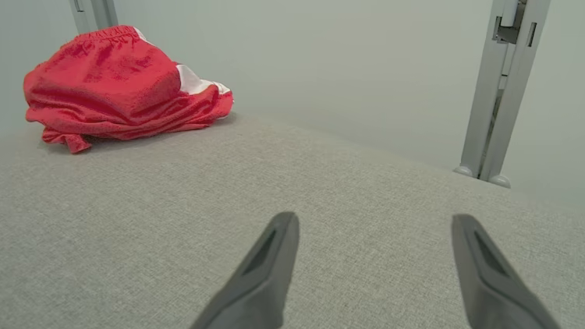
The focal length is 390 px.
Quick one: the point at (434, 249) or the point at (473, 168), which is farther out from the camera? Tell me briefly.
Farther: the point at (473, 168)
Estimate the camera's range to the point at (104, 242). Measure in cm. A rough figure will do. Tell me briefly.
The camera is 32 centimeters from the point at (104, 242).
Depth to the point at (423, 89), please. Measure in cm. A rough figure will do. Tell me briefly.
Depth: 68 centimeters.
what depth is the point at (142, 22) at
Measure in cm. A rough figure will do. Tell me briefly.
Somewhere near 107 centimeters.
Is the point at (6, 223) farther from the camera than the point at (537, 114), or is it the other way around? Tell me briefly.
My answer is the point at (537, 114).
What is the true 3D distance from the point at (473, 168) to the point at (104, 242) (cm)? A rough figure will do. Tell me briefly.
Roughly 60 centimeters in a straight line.
